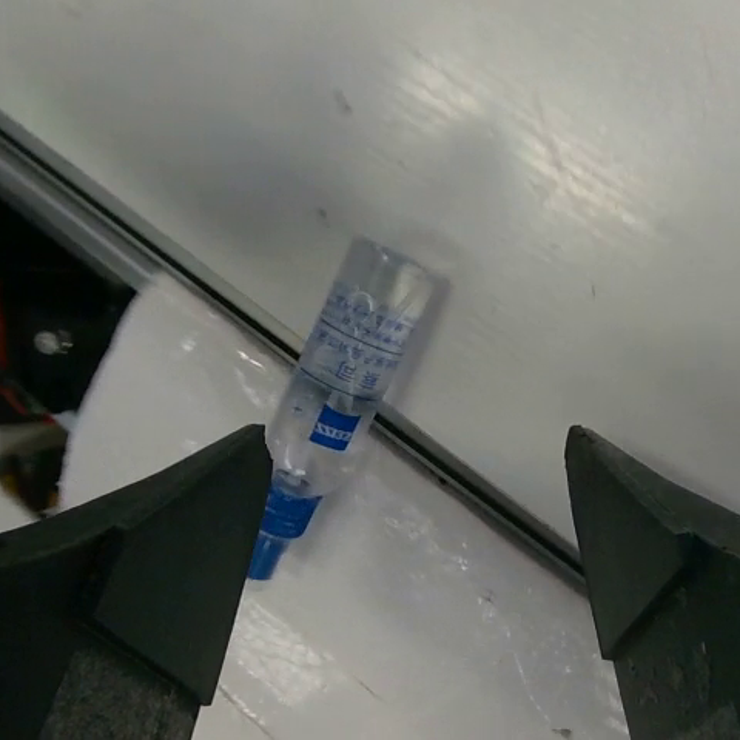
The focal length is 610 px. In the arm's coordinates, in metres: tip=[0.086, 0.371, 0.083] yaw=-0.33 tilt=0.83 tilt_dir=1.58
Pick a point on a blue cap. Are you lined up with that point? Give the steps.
Blue cap: at (269, 548)
Where the gripper would land if lowered straight down: (489, 401)
Gap right in the image ≈ -0.074 m
Gap up in the image ≈ -0.055 m
Image right, in the arm's axes = (cos(yaw), sin(yaw)) = (cos(-0.33), sin(-0.33)) = (0.946, -0.324)
Image up, in the arm's axes = (-sin(yaw), cos(yaw)) = (0.324, 0.946)
Move = gap right × image right + gap up × image up = -0.074 × (0.946, -0.324) + (-0.055) × (0.324, 0.946) = (-0.088, -0.028) m
Target = tip + move = (0.086, 0.371) + (-0.088, -0.028) = (-0.002, 0.343) m
Length of the move = √((-0.088)² + (-0.028)²) = 0.092 m
Lined up (within 0.02 m)? 0.092 ≥ 0.02, so no
